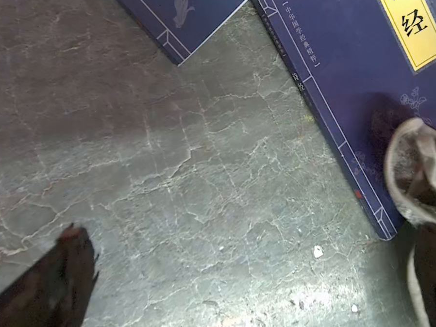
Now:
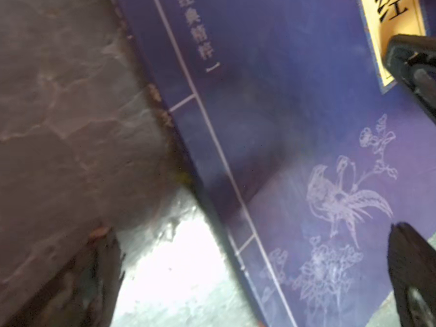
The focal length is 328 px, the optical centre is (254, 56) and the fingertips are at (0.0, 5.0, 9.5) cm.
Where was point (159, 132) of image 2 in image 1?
[299, 96]
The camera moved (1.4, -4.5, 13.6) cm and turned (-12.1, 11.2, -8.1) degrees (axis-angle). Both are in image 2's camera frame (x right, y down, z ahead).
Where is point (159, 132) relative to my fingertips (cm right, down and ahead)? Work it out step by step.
Match in image 1: (299, 96)
Lens distortion: small
Without the rotation = (299, 96) rotated by (12.1, -11.2, 8.1) degrees = (233, 28)
Disparity in y = 28 - 132 = -104 px
Pixels from centre = 28 - 56 = -28 px
Depth = (focal length × move down - pixels from centre × move ahead) / disparity = (328 × (-4.5) - (-28) × 13.6) / (-104) = (-1476 - (-380.8)) / (-104) = -1095.2 / (-104) = 10.5 cm
Right of the camera ≈ -3.1 cm
Down from the camera ≈ 2.3 cm
Offset = (right, down, depth) - fingertips = (-3.1, 2.3, 10.5) - (0.0, 5.0, 9.5) = (-3.1, -2.7, 1.0) cm
Would the fingertips close on that exact spot? no
